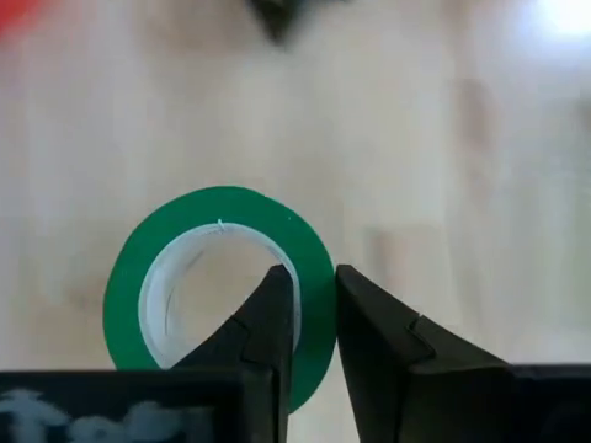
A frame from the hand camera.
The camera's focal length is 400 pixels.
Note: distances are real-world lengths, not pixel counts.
(1) How far from pixel (347, 277) is pixel (442, 42)? A rough figure will do.
Solution: approximately 139 millimetres
(2) How far apart are pixel (115, 137) and pixel (200, 103) in real space, point to point? A rough figure will do.
Solution: approximately 35 millimetres
(3) Depth of pixel (349, 218) from the viewer? A rough figure will do.
Solution: approximately 170 millimetres
(4) what is distance of pixel (347, 277) to the camera
A rough figure will do.
Solution: approximately 97 millimetres
